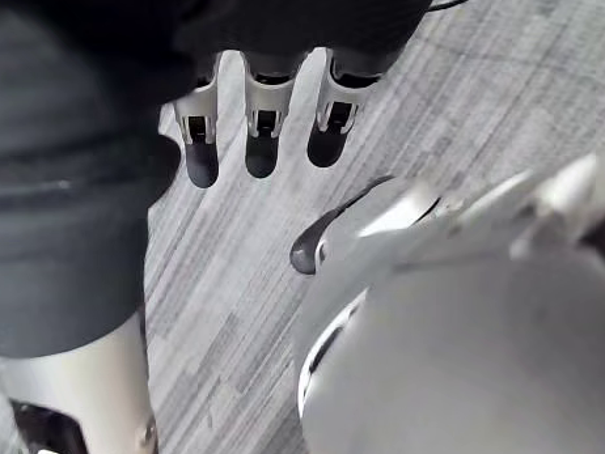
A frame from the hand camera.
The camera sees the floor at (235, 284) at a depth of 0.630 meters.
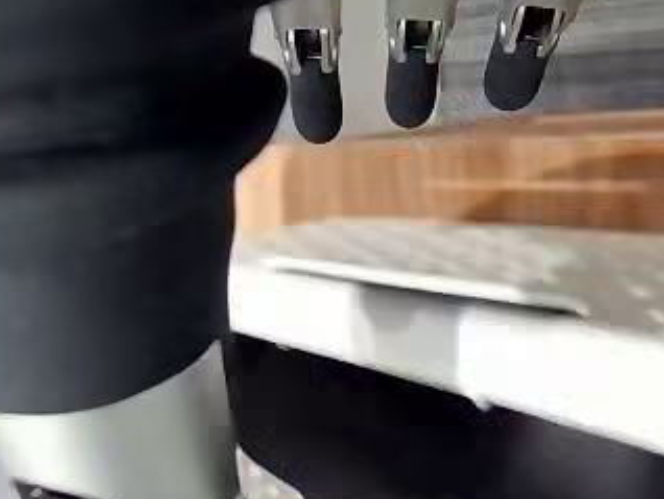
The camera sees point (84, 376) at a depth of 0.063 meters.
